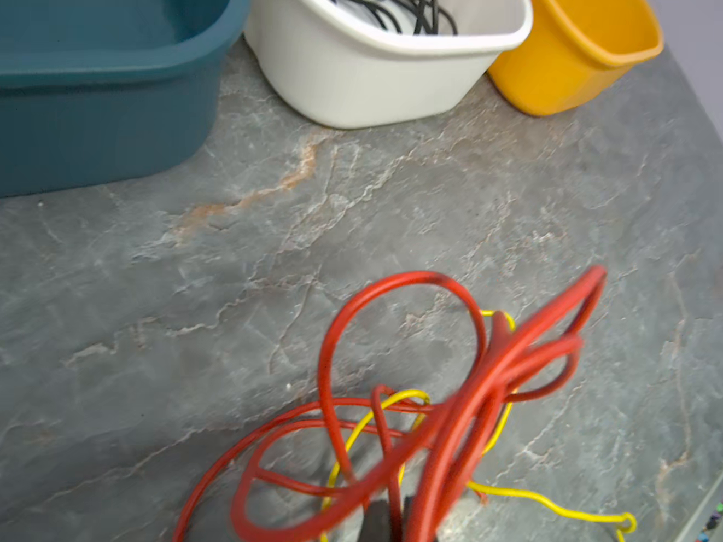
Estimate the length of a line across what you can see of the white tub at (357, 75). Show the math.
True span ~ 12.5 cm
Edge pixels: (257, 59), (495, 59)
Span in pixels = 495 - 257 = 238 px
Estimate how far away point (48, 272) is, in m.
0.133
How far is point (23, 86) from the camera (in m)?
0.090
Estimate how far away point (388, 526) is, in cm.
8.1
